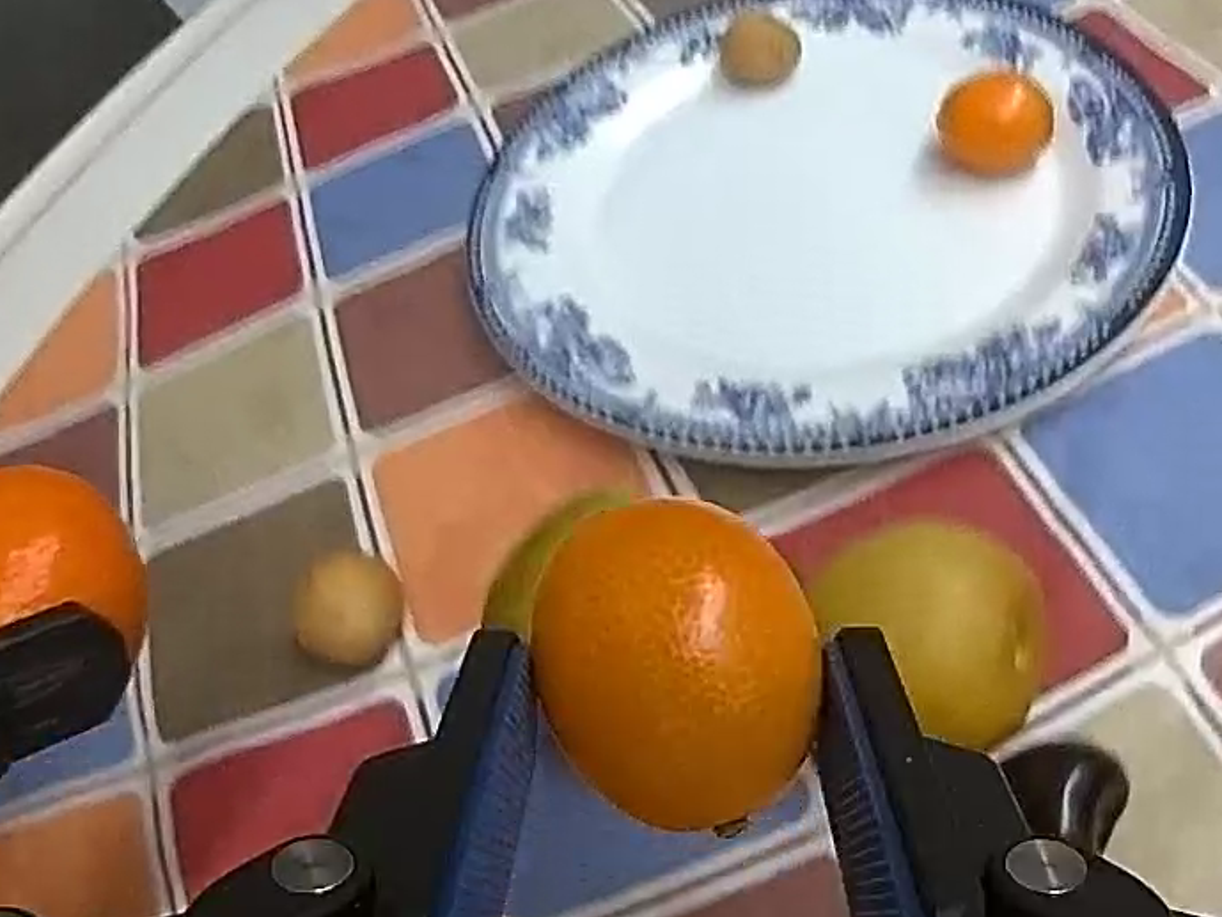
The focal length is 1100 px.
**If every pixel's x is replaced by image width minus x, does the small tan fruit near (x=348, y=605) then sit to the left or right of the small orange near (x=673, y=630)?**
right

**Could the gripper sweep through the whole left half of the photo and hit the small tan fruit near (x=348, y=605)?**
yes

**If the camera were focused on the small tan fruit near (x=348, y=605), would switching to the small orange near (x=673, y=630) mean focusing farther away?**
no

